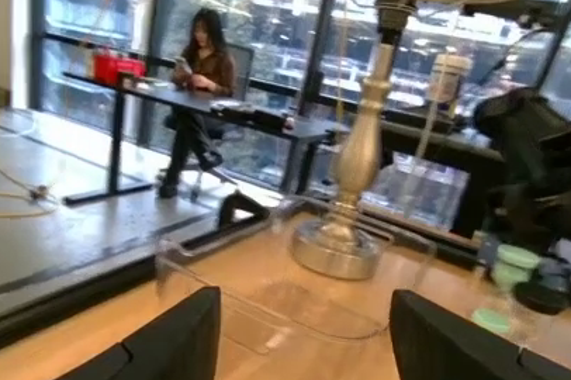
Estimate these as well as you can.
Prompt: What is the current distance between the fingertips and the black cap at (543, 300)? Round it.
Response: 38 cm

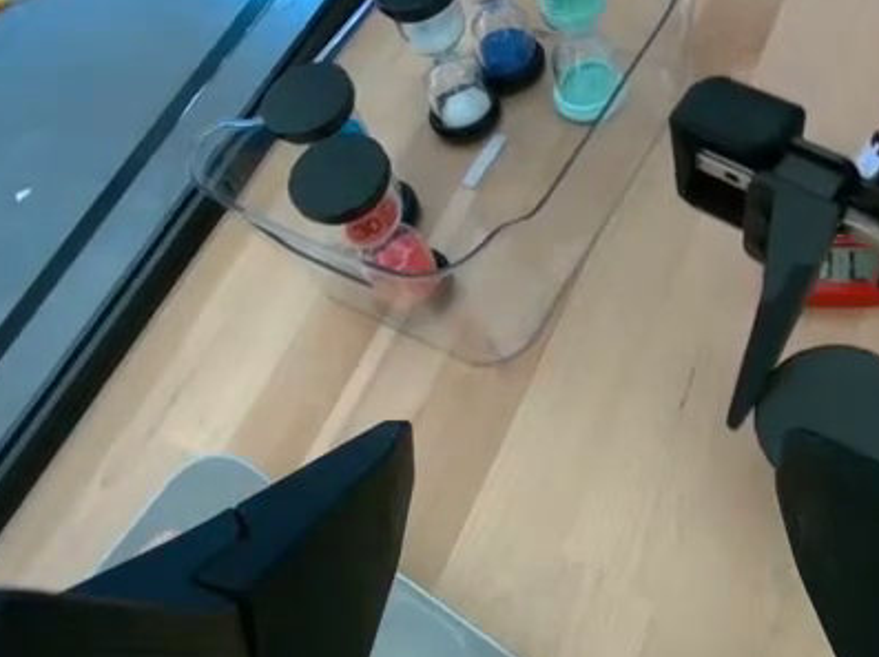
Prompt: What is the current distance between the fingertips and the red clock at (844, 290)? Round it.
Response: 27 cm

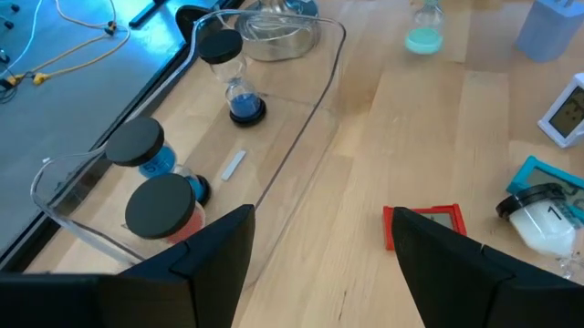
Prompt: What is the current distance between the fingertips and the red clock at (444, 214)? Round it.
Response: 18 cm

